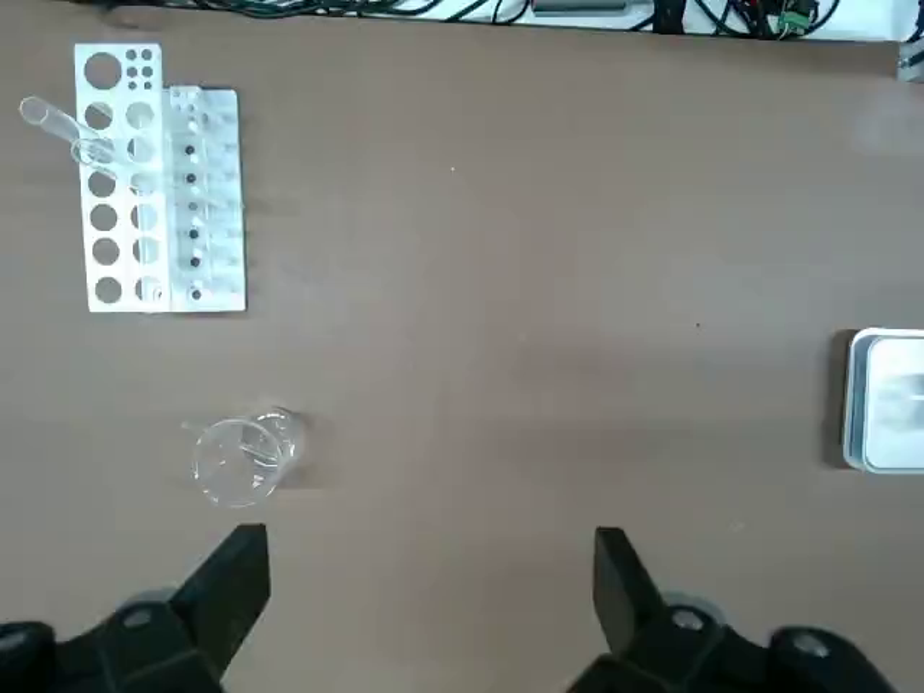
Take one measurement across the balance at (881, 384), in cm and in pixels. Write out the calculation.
Real span ≈ 14.9 cm
Opposite edges: (881, 328), (881, 474)
Span in pixels = 474 - 328 = 146 px
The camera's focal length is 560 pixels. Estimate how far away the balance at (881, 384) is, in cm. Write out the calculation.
Distance = focal length · real span / span in pixels = 560 · 14.9 / 146 = 57.2 cm
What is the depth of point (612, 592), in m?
0.117
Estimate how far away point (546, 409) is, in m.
0.590
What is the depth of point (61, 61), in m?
0.555
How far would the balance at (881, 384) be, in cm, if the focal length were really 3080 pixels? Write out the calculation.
Distance = focal length · real span / span in pixels = 3080 · 14.9 / 146 = 314.3 cm
